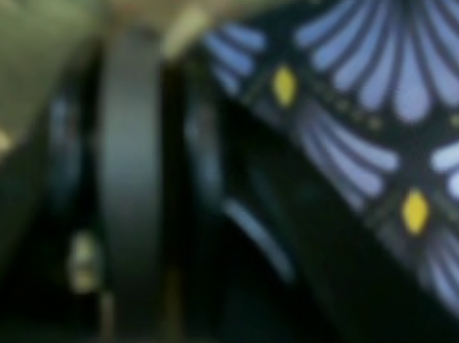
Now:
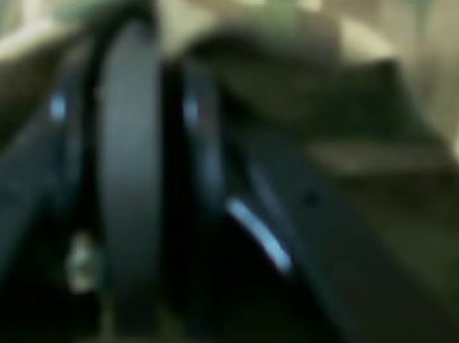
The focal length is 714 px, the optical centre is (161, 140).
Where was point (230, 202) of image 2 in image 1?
on the gripper
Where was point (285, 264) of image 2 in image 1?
on the gripper
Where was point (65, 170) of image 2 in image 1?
on the gripper
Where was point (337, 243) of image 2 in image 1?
on the gripper
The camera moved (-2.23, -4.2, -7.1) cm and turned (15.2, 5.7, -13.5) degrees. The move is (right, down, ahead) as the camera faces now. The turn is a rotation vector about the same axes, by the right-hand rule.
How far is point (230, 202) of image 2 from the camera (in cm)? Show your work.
Match in image 1: it moves with the camera, so can't triangulate
Estimated depth ≈ 8.8 cm
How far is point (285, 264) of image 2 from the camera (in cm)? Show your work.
Match in image 1: it moves with the camera, so can't triangulate
Estimated depth ≈ 7.8 cm
